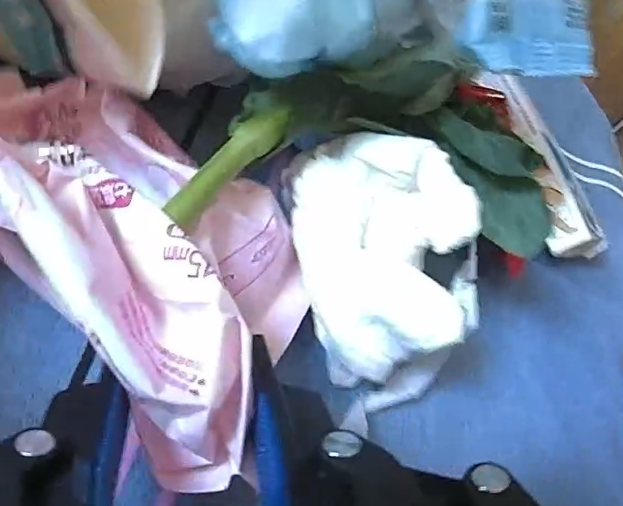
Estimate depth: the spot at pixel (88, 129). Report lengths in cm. Around 12.5 cm.
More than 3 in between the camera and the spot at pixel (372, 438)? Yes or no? yes
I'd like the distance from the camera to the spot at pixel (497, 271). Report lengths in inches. Depth: 8.1 in.
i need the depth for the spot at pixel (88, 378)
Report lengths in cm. It's roughly 12.3 cm from the lens.
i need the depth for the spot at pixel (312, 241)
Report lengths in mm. It's roughly 135 mm from the lens.
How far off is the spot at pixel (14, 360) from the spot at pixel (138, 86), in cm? Around 8.3 cm, point to point.
